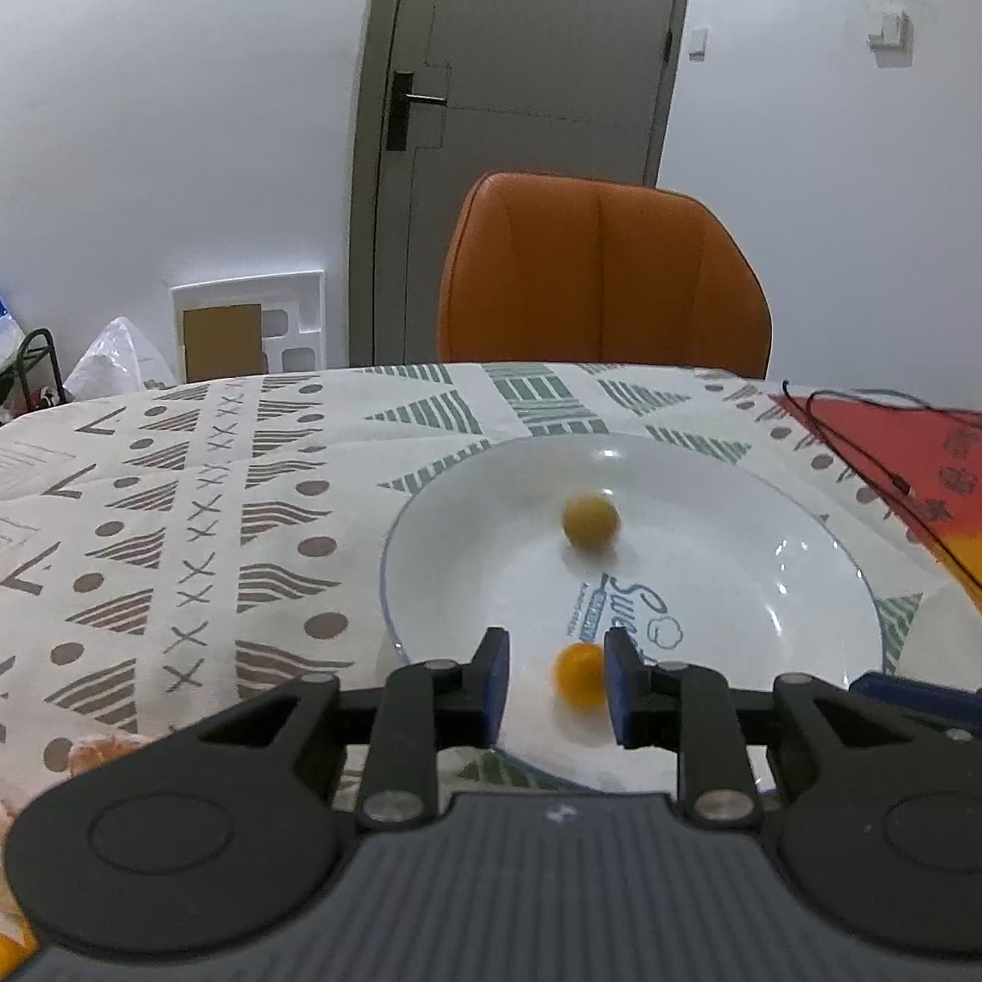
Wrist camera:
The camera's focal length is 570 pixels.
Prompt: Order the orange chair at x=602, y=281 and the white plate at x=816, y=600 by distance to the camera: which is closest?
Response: white plate

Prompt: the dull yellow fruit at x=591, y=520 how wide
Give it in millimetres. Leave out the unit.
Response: 28

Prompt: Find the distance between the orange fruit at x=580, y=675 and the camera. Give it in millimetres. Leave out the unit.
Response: 191

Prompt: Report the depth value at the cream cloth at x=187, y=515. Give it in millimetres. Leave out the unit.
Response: 253

